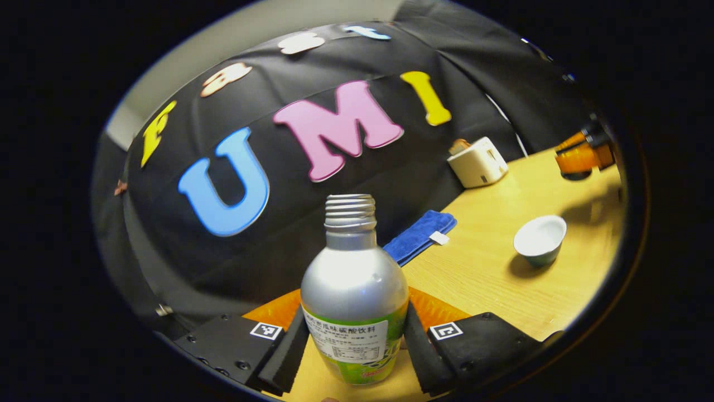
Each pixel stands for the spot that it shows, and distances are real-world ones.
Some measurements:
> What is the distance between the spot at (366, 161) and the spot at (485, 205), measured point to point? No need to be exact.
Approximately 0.41 m.
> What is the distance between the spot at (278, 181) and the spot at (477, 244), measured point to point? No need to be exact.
Approximately 0.55 m.
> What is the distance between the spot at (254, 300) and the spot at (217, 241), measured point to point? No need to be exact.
Approximately 0.28 m.
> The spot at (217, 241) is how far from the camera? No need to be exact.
Approximately 0.45 m.
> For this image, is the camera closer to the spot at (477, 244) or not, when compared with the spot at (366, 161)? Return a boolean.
True
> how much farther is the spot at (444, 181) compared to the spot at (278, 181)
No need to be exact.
Approximately 0.16 m.
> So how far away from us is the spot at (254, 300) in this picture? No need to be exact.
Approximately 0.49 m.
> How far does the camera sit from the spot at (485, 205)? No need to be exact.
Approximately 0.44 m.
